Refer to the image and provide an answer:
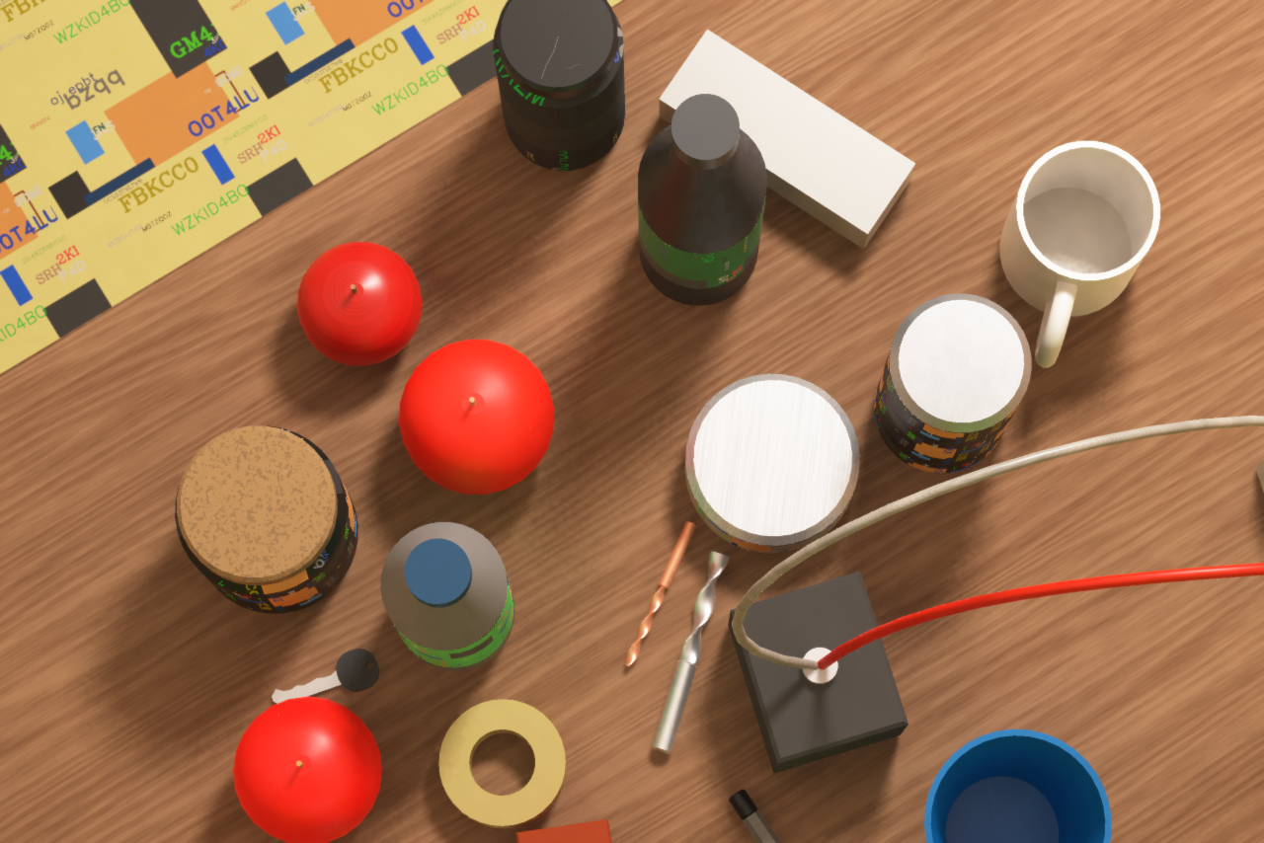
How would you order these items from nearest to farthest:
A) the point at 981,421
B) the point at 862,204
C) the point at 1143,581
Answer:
1. the point at 1143,581
2. the point at 981,421
3. the point at 862,204

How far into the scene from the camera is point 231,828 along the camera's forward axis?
170.1 centimetres

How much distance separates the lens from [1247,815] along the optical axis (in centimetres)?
170.0

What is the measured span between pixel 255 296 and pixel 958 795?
1.403 ft

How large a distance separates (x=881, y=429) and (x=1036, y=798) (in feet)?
0.639

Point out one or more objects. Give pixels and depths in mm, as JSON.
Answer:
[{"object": "jar", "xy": [561, 80], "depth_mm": 1619}, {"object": "can", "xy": [951, 382], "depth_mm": 1615}]

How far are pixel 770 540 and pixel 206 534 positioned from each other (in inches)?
10.75

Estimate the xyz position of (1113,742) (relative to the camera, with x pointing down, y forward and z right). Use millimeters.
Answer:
(157, 1707, 235)

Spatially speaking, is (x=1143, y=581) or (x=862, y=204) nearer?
(x=1143, y=581)

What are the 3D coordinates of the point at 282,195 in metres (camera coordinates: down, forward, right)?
(-0.174, 2.698, -0.270)

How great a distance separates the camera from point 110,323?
5.732 ft

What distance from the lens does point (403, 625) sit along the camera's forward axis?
1.613 m

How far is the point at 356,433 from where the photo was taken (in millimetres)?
1736

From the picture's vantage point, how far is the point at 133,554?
1726 millimetres

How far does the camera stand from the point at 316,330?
170.0cm

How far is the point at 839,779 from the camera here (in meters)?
1.704

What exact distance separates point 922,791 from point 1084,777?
0.100 meters

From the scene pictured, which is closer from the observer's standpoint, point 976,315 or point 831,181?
point 976,315
